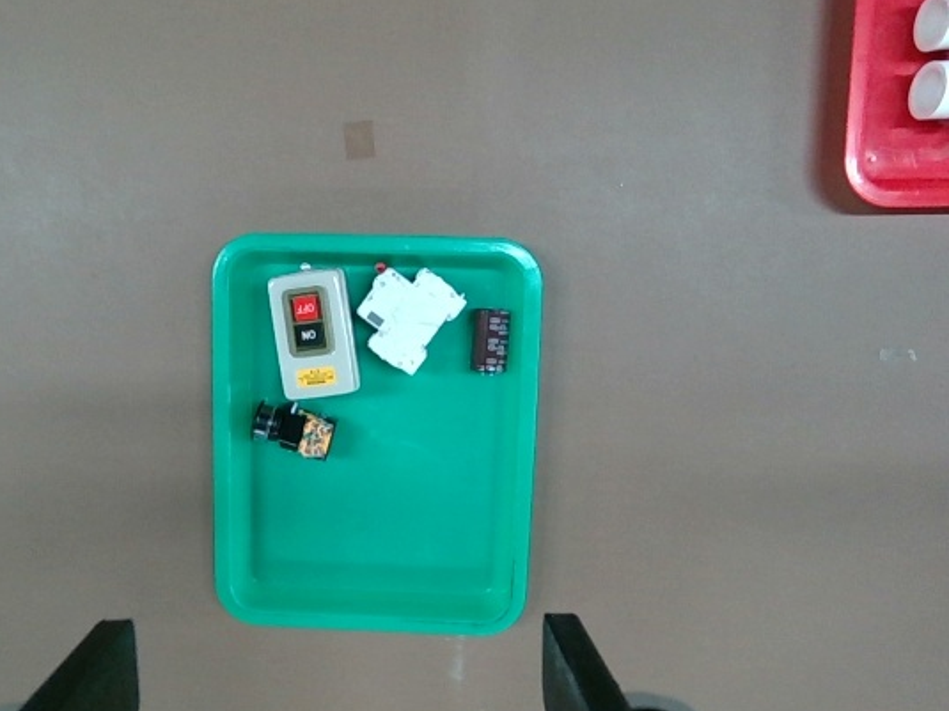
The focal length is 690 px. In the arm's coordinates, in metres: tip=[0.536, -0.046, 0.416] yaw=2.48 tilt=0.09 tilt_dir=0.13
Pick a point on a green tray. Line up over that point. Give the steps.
Green tray: pixel (399, 534)
Where the gripper would land: (404, 374)
Offset right in the picture: about -0.008 m
Offset up in the picture: about -0.147 m
Picture right, in the arm's axes = (cos(yaw), sin(yaw)) = (cos(2.48), sin(2.48)) = (-0.789, 0.614)
Picture up, in the arm's axes = (-sin(yaw), cos(yaw)) = (-0.614, -0.789)
Move = offset right * picture right + offset up * picture up = -0.008 * (-0.789, 0.614) + (-0.147) * (-0.614, -0.789) = (0.097, 0.111) m
Target = tip + move = (0.536, -0.046) + (0.097, 0.111) = (0.633, 0.065) m
Length of the move = sqrt(0.097^2 + 0.111^2) = 0.147 m
Already lined up (within 0.02 m)? 0.147 >= 0.02, so no
